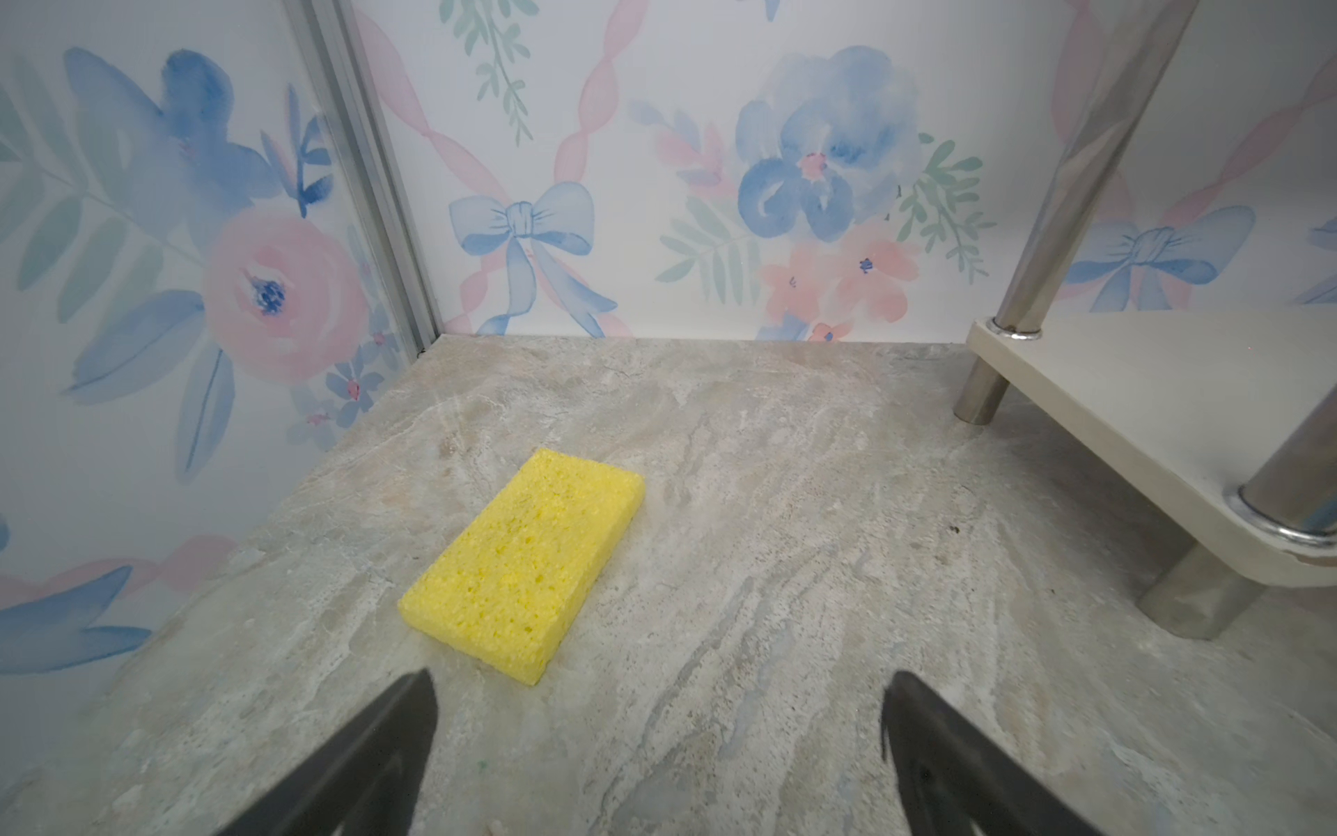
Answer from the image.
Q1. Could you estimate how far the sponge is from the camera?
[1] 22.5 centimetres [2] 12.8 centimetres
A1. [1] 22.5 centimetres

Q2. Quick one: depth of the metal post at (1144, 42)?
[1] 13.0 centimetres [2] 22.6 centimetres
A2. [2] 22.6 centimetres

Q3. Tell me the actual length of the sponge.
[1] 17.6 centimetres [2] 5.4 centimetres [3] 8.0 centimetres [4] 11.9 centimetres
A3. [4] 11.9 centimetres

